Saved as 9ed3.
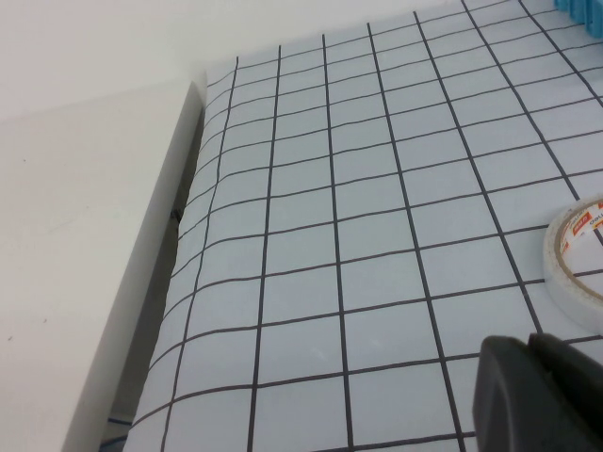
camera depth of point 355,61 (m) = 0.543
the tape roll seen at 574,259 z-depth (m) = 0.300
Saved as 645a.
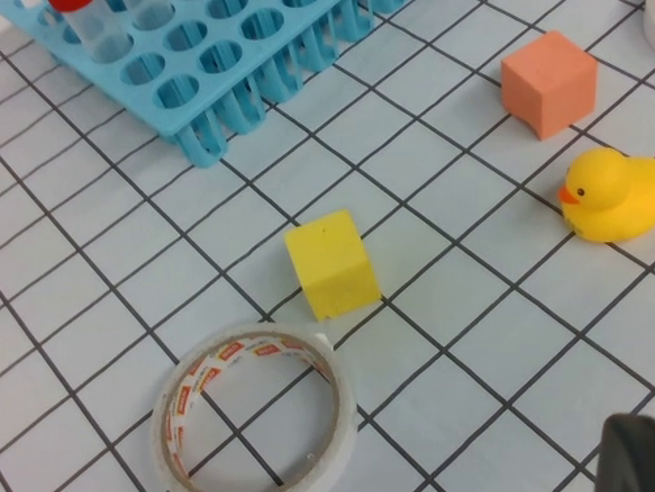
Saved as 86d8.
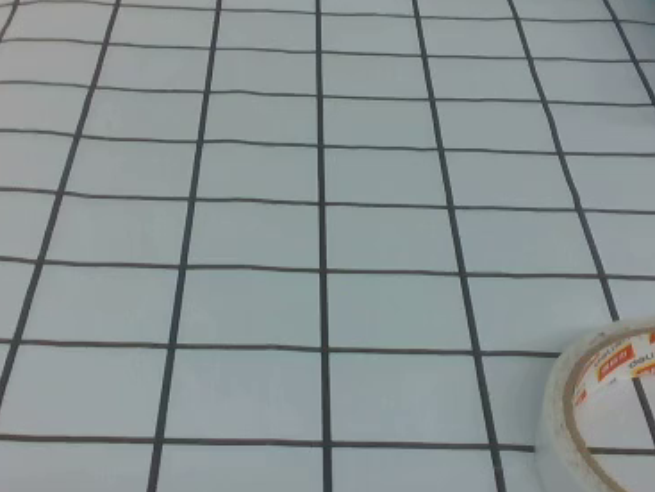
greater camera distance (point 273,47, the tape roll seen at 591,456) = point 273,47
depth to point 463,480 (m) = 0.292
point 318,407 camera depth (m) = 0.312
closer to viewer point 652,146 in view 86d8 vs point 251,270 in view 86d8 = point 251,270 in view 86d8
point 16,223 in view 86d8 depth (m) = 0.376
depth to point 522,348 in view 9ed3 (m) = 0.104
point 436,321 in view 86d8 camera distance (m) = 0.346
